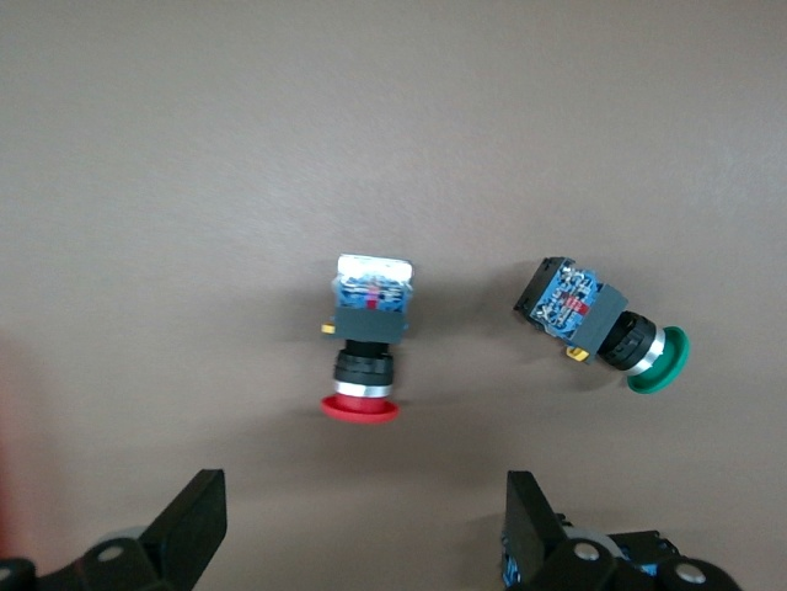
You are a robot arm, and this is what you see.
pixel of the red button: (365, 339)
